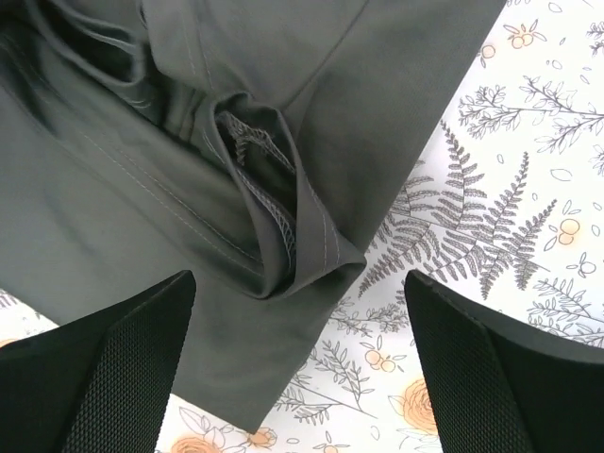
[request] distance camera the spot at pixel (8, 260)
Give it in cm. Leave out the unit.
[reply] 23.0
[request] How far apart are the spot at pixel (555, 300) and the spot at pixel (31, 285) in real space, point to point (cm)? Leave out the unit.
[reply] 30.8
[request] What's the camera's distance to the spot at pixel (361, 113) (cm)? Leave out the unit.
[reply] 17.7
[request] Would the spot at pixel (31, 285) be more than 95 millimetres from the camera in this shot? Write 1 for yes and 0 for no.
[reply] 1
